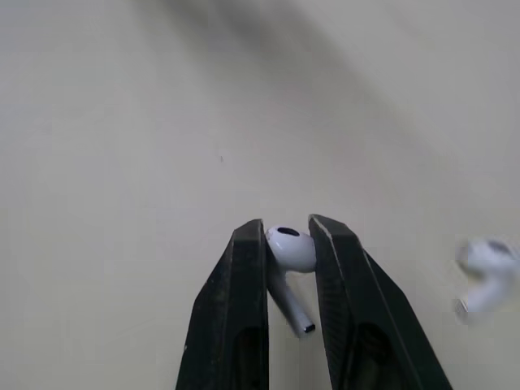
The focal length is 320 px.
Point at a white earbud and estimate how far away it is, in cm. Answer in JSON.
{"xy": [488, 259], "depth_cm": 11.3}
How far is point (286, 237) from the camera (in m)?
0.087
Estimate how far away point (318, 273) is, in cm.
8.5
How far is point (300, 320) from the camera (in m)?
0.079
